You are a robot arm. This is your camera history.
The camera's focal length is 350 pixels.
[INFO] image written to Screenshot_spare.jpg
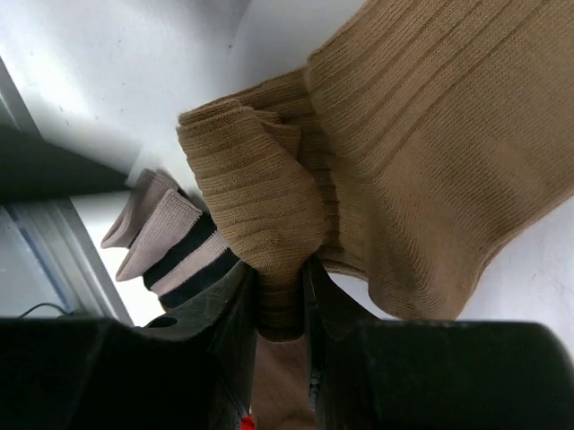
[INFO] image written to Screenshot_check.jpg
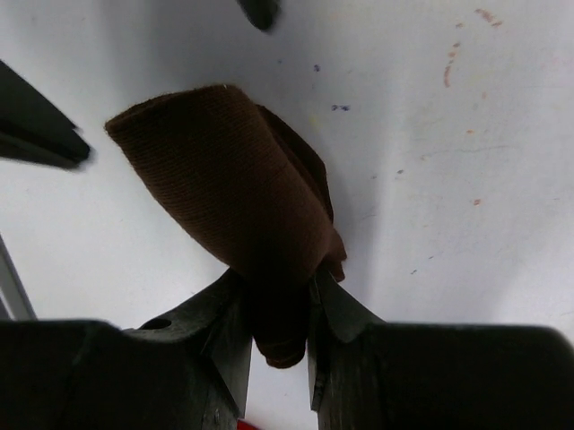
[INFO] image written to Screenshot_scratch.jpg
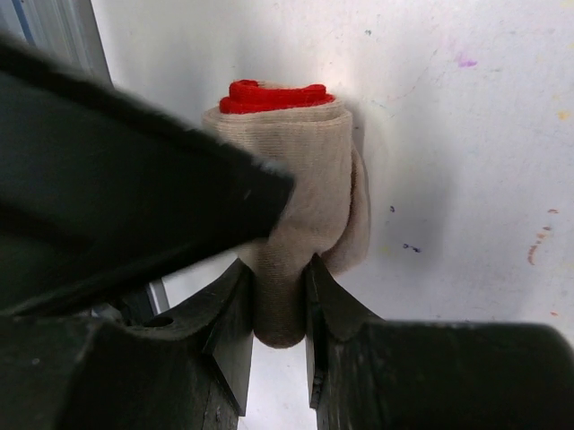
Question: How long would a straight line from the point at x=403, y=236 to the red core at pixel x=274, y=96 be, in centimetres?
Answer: 6.6 cm

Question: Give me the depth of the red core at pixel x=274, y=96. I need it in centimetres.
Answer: 10.1 cm

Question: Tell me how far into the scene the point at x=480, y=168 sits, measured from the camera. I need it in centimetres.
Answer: 10.1 cm

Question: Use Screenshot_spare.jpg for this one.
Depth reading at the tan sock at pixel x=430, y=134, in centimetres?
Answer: 10.1 cm

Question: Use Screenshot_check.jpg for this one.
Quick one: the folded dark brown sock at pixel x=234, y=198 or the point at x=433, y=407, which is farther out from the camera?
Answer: the folded dark brown sock at pixel x=234, y=198

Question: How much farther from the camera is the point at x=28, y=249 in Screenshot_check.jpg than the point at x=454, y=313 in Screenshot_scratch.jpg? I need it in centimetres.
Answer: 6.5 cm

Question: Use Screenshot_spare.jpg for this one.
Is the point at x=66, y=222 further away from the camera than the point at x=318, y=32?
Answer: yep

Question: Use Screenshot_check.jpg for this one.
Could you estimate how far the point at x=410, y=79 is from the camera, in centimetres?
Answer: 11.9 cm

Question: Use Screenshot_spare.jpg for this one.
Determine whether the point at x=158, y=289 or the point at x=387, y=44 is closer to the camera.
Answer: the point at x=387, y=44

